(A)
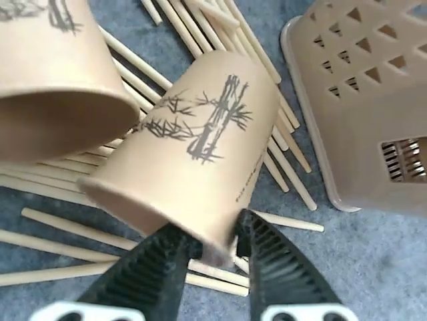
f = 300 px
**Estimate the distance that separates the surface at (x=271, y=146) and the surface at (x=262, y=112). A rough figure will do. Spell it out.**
Seven centimetres.

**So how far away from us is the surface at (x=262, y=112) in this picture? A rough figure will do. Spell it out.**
Fourteen centimetres.

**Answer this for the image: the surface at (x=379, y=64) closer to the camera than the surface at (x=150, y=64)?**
Yes.

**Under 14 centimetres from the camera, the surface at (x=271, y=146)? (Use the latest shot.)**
No.

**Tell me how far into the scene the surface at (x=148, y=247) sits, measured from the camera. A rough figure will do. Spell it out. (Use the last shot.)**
Ten centimetres.

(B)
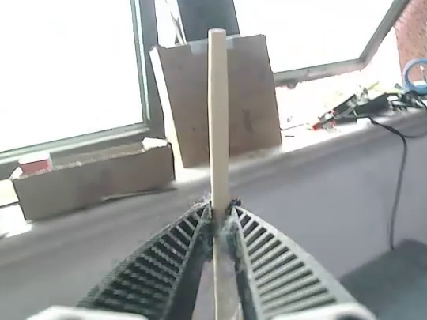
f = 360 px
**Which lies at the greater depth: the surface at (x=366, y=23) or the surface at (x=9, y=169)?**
The surface at (x=366, y=23).

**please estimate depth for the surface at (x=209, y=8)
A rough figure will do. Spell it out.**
Sixty-five centimetres.

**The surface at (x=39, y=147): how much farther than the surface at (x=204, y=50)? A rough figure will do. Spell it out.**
Twenty centimetres.

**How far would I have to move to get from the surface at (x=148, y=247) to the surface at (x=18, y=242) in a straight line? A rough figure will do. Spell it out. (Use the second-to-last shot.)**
Ten centimetres.

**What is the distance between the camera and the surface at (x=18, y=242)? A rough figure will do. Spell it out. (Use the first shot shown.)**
Sixteen centimetres.

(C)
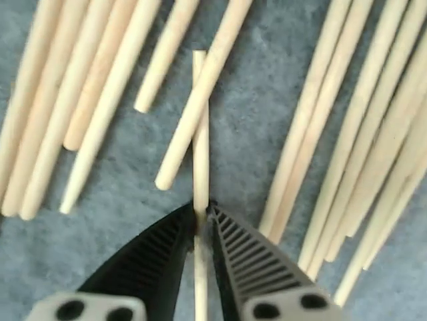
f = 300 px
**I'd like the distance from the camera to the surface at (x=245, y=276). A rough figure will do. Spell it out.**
Nine centimetres.

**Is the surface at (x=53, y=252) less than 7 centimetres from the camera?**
No.

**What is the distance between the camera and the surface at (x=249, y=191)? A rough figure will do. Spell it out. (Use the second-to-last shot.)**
Fifty-five centimetres.

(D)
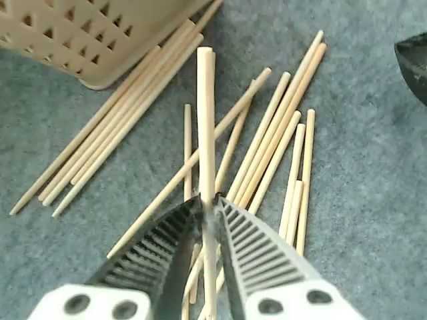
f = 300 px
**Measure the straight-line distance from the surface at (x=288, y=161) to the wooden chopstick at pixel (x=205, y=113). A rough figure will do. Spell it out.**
Eleven centimetres.

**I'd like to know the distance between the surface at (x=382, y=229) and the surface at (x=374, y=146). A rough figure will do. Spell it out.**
Six centimetres.

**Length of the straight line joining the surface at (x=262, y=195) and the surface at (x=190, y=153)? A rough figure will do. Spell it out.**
Six centimetres.

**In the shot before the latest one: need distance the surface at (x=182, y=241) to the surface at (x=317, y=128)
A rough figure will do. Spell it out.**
Six centimetres.

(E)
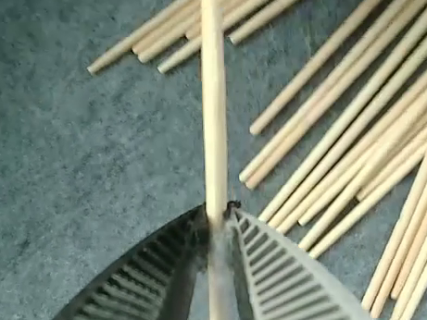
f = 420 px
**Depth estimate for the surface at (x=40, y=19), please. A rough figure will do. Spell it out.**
Twenty-six centimetres.

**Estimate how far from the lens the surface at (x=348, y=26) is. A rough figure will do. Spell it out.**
Twenty-two centimetres.

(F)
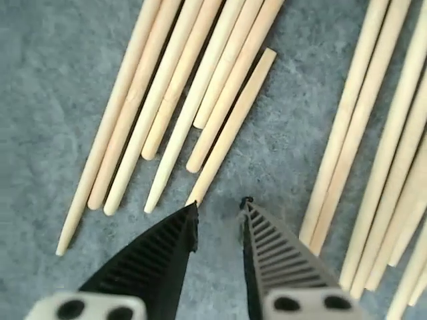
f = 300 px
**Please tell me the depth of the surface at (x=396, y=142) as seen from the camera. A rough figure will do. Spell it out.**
Twelve centimetres.

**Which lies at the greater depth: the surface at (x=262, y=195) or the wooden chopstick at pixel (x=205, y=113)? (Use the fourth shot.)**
The surface at (x=262, y=195).

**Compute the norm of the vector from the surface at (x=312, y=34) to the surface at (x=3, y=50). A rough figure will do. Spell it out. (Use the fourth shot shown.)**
Twenty-six centimetres.

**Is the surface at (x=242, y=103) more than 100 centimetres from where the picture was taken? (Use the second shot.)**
No.

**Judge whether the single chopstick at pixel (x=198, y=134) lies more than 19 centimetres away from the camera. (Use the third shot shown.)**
No.

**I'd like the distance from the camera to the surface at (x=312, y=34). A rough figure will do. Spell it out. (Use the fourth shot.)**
Twenty-two centimetres.

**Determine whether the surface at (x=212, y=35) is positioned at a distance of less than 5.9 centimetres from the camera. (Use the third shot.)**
No.

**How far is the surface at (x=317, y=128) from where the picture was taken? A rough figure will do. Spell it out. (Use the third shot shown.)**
Eleven centimetres.

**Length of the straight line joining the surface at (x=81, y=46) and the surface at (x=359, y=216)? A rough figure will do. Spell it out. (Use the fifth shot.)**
Twenty centimetres.

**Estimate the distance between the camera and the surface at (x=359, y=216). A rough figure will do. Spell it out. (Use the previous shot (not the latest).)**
Twenty-four centimetres.

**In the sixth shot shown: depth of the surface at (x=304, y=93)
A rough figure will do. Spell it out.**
Eleven centimetres.

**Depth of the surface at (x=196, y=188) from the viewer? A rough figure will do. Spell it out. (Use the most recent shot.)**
Thirteen centimetres.

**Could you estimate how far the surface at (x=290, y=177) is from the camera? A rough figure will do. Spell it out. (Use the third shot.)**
Twelve centimetres.

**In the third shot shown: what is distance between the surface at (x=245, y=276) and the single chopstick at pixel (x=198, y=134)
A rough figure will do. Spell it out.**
Five centimetres.

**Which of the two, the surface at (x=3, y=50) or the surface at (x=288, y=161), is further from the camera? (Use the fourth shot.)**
The surface at (x=3, y=50).

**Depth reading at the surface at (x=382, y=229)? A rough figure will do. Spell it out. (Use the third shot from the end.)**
Twenty-one centimetres.

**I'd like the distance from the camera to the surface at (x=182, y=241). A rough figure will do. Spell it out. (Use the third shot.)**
Ten centimetres.

